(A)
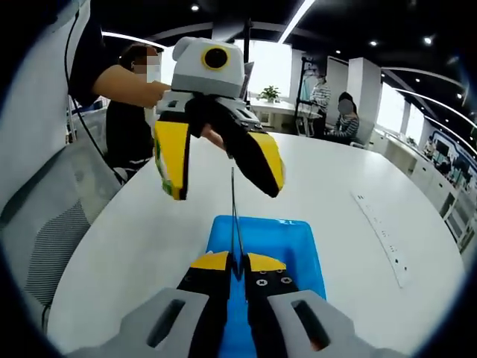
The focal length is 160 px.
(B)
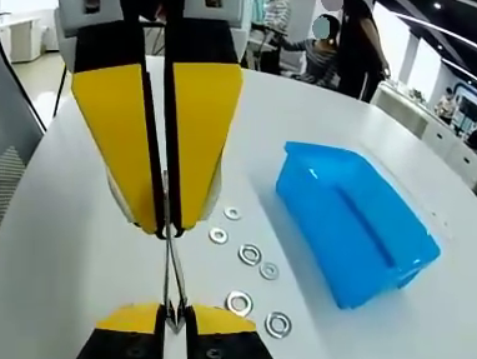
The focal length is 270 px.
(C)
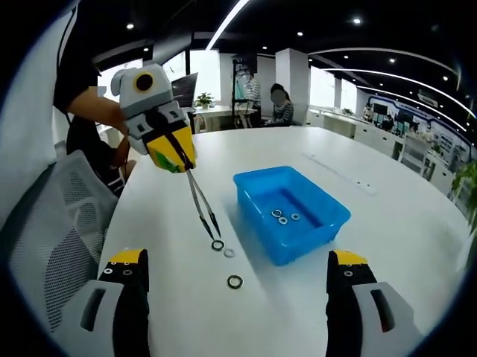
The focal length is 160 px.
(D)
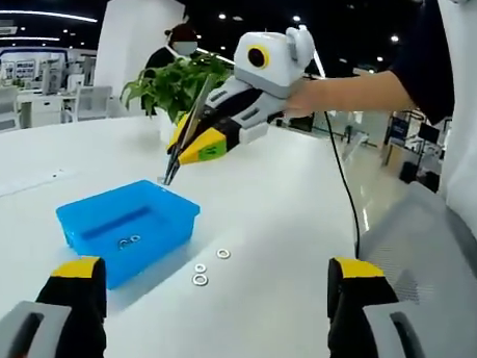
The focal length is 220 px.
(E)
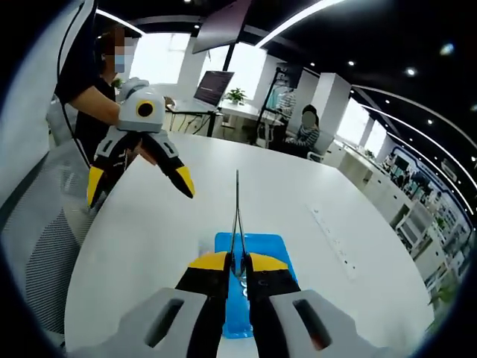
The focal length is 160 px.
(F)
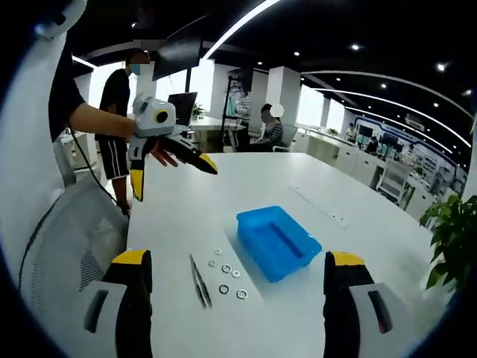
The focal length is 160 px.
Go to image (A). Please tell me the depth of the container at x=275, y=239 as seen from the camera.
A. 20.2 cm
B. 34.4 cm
A
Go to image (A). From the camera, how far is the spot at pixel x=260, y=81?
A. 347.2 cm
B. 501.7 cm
A
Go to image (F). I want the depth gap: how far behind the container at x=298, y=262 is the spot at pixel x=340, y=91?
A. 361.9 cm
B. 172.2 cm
A
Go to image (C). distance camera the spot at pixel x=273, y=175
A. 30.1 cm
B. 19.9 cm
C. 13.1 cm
A
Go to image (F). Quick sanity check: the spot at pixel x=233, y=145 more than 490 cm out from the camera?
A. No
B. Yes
A
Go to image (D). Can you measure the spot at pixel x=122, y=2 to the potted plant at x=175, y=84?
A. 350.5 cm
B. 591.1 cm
A
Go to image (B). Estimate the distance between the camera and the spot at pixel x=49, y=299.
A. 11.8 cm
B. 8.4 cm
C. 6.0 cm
A
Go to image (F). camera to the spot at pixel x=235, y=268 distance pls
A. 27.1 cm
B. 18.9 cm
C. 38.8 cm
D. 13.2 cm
A
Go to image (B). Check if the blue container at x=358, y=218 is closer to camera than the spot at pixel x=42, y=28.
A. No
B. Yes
B
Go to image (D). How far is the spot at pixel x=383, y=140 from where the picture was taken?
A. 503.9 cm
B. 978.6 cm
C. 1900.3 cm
A
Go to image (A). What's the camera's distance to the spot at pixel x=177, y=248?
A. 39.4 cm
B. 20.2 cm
B
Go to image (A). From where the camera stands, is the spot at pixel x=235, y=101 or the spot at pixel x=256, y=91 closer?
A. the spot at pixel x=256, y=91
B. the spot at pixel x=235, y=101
B
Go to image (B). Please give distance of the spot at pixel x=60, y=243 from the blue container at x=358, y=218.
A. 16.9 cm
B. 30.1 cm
B
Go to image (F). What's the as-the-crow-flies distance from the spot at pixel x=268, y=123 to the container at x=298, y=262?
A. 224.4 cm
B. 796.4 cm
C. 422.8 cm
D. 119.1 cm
A
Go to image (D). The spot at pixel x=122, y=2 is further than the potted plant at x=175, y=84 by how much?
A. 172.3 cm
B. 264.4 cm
A
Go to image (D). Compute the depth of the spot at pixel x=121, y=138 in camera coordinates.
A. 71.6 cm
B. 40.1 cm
A
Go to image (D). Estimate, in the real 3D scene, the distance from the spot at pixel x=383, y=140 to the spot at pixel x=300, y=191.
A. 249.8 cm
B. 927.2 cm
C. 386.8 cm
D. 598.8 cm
D
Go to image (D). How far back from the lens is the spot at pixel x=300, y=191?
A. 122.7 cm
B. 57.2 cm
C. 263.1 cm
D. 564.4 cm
B
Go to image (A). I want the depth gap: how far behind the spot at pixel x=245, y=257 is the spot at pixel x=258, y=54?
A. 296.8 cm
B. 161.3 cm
A
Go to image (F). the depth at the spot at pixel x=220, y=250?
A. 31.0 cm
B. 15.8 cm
A
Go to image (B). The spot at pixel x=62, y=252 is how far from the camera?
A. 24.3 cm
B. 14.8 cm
B
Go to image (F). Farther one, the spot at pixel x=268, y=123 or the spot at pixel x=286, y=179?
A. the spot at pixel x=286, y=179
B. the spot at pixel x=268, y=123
B
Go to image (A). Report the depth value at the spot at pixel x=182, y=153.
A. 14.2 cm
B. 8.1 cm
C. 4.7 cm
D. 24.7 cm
B
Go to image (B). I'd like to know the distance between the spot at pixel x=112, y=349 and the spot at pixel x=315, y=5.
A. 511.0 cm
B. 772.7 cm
A
